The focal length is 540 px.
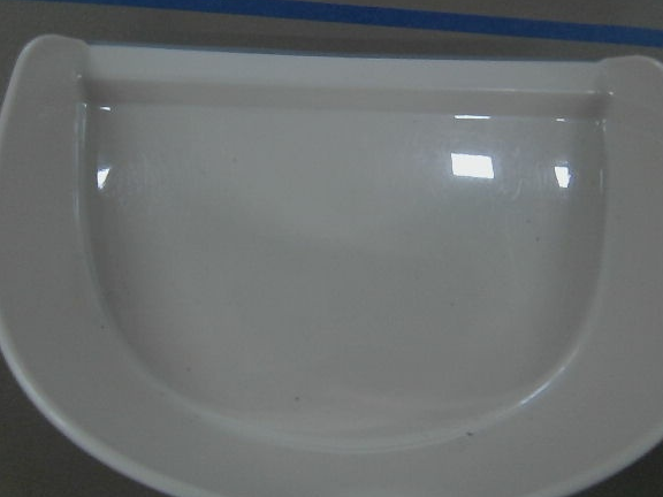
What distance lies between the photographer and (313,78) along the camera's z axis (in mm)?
233

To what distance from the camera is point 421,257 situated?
0.223 metres

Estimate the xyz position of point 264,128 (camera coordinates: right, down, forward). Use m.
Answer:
(-0.029, -0.052, 0.231)

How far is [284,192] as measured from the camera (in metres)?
0.225

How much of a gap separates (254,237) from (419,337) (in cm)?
7.8

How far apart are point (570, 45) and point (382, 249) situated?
13.9cm

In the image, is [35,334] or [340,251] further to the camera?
[340,251]

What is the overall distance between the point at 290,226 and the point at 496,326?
3.69 inches

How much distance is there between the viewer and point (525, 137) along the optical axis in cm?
23.9

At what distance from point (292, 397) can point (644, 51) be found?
0.761 feet

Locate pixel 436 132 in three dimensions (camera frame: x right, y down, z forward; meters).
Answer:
(0.046, -0.051, 0.236)

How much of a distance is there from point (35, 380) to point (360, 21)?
0.655 ft

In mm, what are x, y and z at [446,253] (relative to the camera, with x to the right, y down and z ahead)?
(48, 2, 224)

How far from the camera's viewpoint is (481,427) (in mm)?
202

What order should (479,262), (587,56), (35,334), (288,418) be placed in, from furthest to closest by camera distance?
(587,56), (479,262), (288,418), (35,334)

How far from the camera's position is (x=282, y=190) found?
0.225 meters

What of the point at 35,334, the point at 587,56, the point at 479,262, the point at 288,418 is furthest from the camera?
the point at 587,56

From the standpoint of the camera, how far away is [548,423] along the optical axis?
0.637 feet

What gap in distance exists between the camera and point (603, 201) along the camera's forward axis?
236 mm

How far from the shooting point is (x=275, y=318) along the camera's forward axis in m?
0.213

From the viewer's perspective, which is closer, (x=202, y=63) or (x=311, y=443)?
(x=311, y=443)

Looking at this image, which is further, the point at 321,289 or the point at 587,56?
the point at 587,56

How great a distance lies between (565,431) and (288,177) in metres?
0.143
